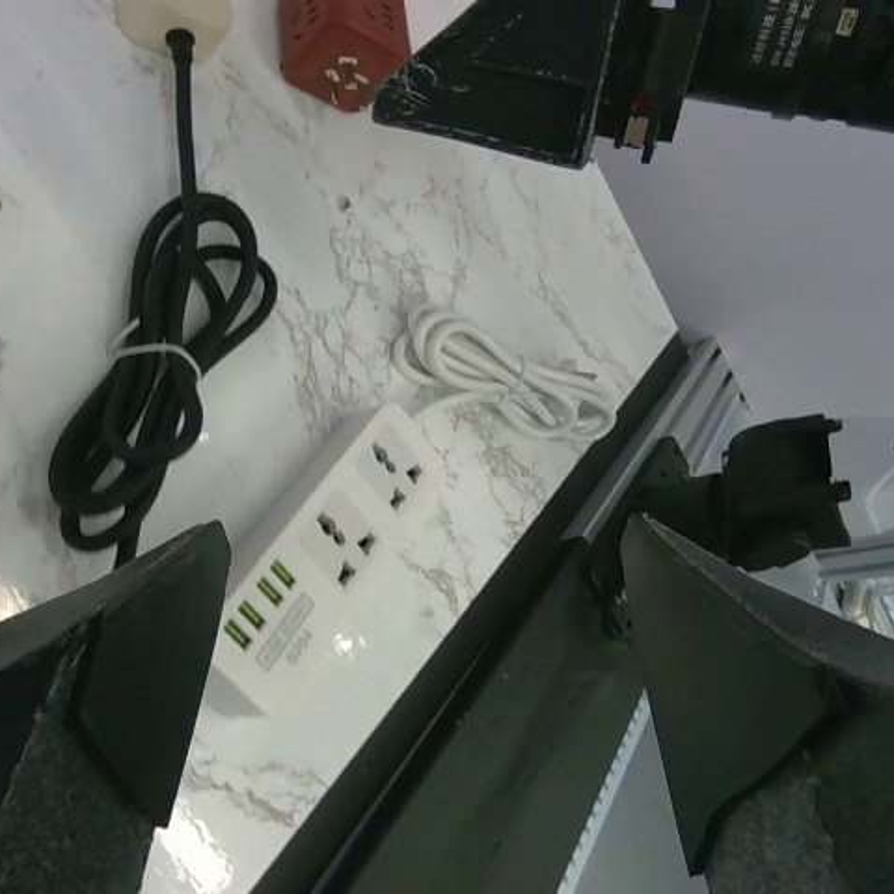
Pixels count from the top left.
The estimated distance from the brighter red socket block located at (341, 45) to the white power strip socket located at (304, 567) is 281 millimeters.
